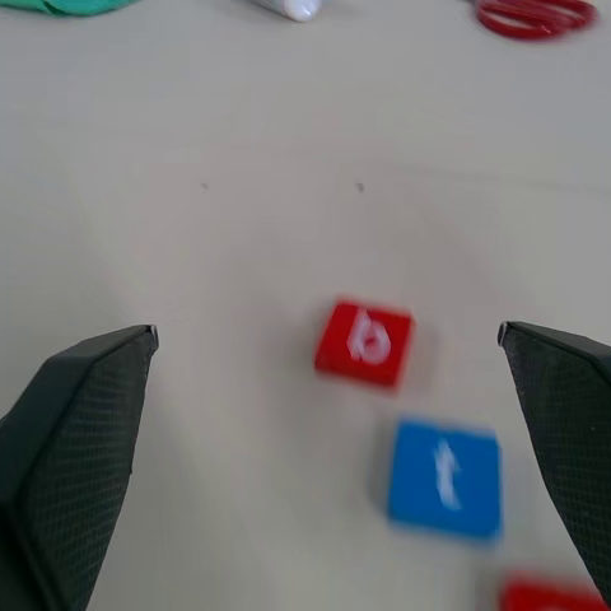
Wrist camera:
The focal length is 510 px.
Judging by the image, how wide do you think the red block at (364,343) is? About 3.2 cm, judging by the image.
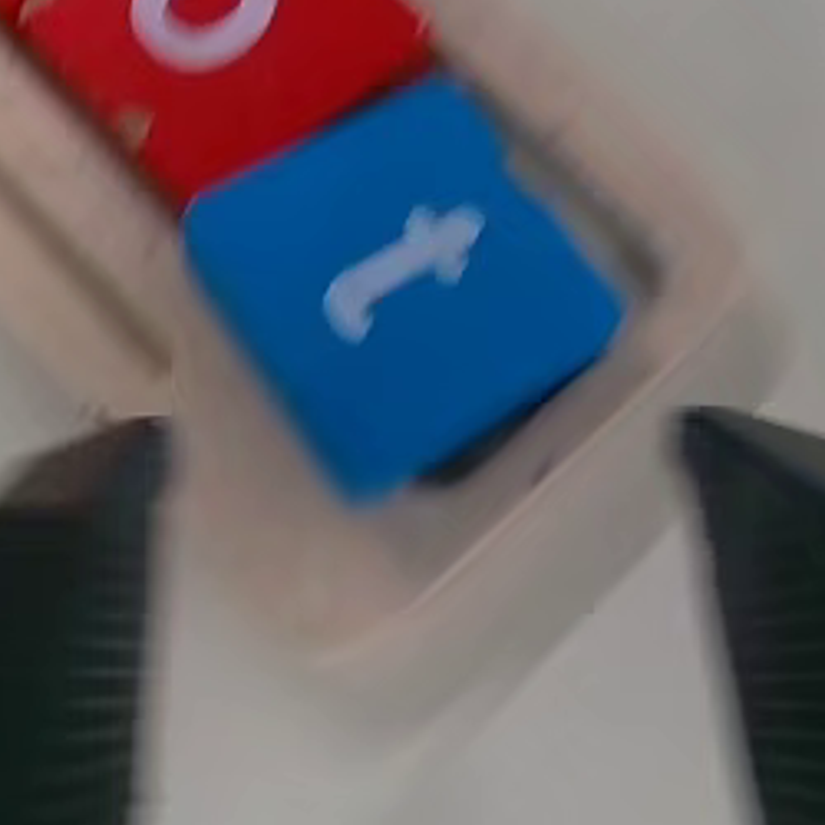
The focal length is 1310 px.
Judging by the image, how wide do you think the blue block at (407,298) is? About 3.2 cm, judging by the image.
